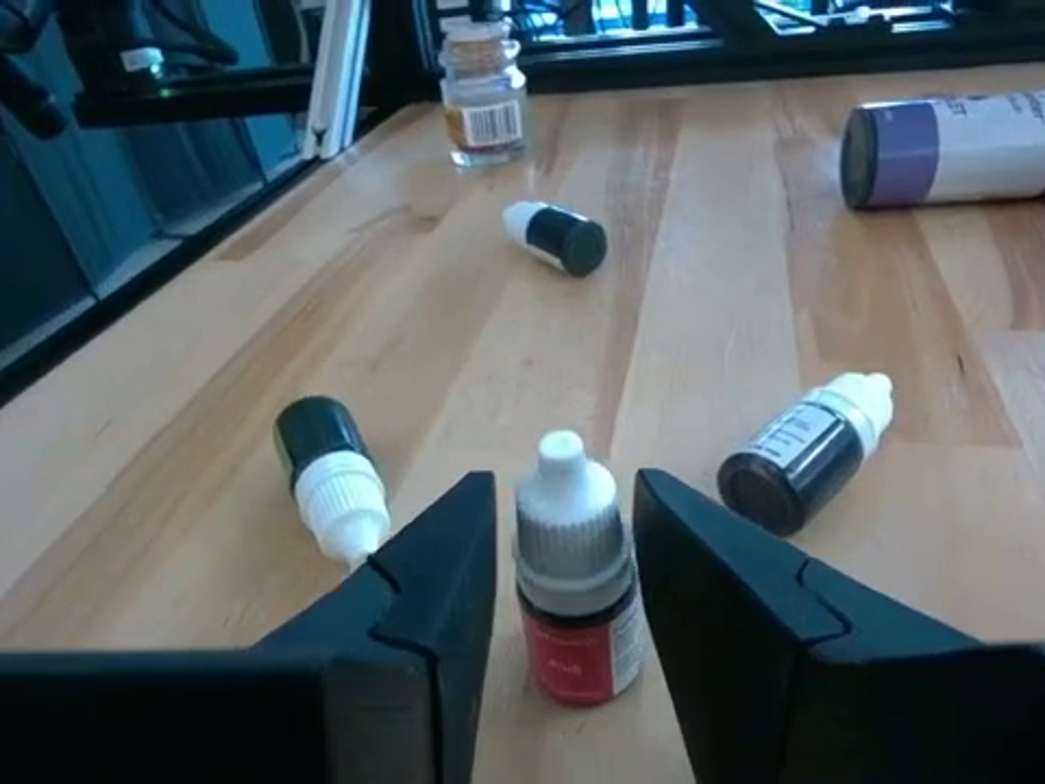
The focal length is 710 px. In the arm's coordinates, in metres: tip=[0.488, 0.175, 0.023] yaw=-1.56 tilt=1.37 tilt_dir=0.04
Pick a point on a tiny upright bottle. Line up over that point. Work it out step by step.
Tiny upright bottle: at (573, 584)
Where the gripper would land: (599, 636)
Gap right in the picture: about -0.002 m
Gap up in the picture: about -0.013 m (measured in the arm's xy plane; from this camera angle, the point appears above the landing spot)
Picture right, in the arm's axes = (cos(yaw), sin(yaw)) = (cos(-1.56), sin(-1.56)) = (0.011, -1.000)
Picture up, in the arm's axes = (-sin(yaw), cos(yaw)) = (1.000, 0.011)
Move = gap right * picture right + gap up * picture up = -0.002 * (0.011, -1.000) + (-0.013) * (1.000, 0.011) = (-0.013, 0.002) m
Goal = tip + move = (0.488, 0.175) + (-0.013, 0.002) = (0.475, 0.177) m
Distance to move = sqrt((-0.013)^2 + 0.002^2) = 0.013 m
Lined up before moving (within 0.02 m)? 0.013 < 0.02, so yes
